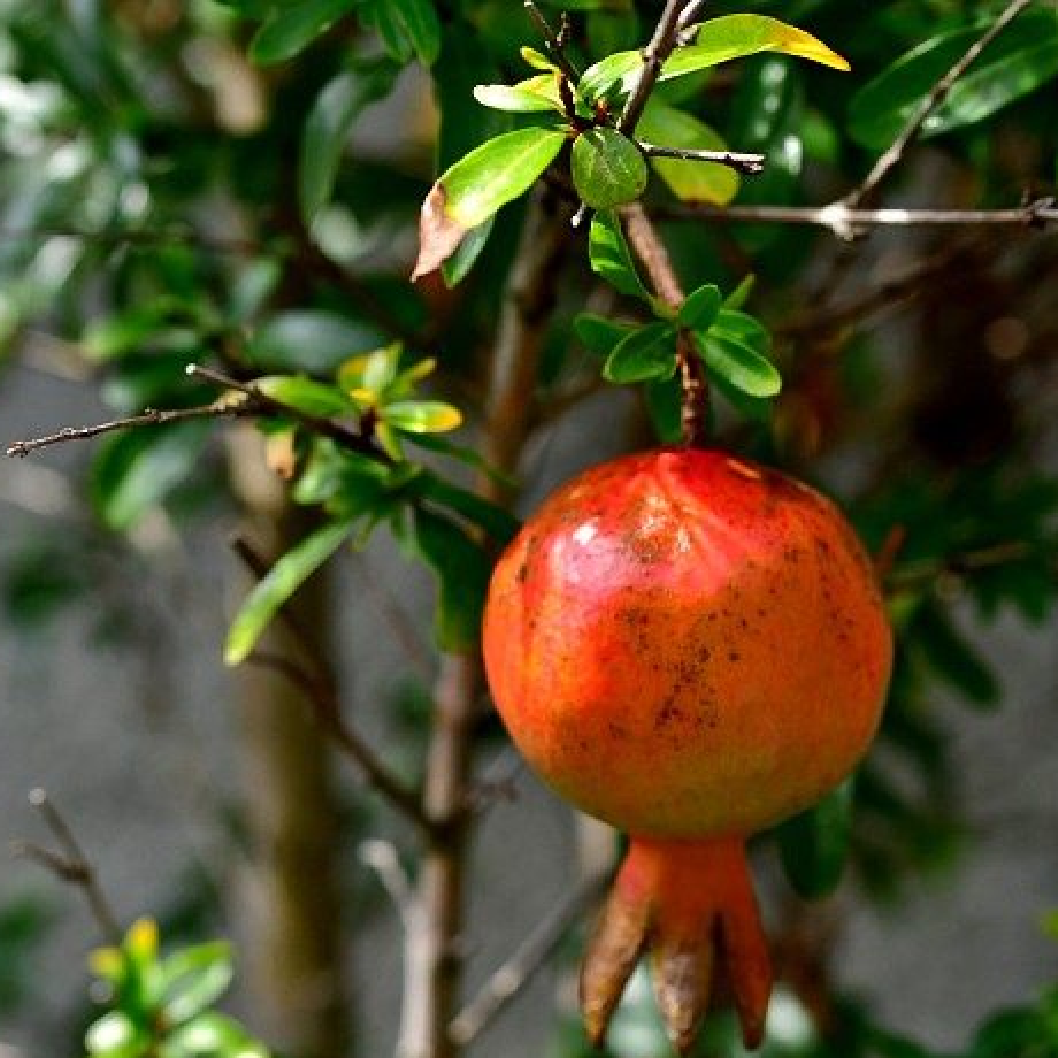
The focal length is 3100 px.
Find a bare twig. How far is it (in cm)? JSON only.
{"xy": [882, 217], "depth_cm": 55.3}
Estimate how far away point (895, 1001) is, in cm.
115.1
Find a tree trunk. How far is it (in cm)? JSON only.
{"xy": [293, 845], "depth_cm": 92.4}
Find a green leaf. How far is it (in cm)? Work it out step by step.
Location: (714, 51)
Opposite edges: (580, 77), (817, 37)
Size in pixels = sqrt((817 - 580)**2 + (77 - 37)**2) = 240 px
Physical size ~ 3.8 cm
Depth = focal length * physical size / size in pixels = 3100 * 3.8 / 240 = 49.1 cm
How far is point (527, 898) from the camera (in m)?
1.18
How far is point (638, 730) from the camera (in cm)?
49.2
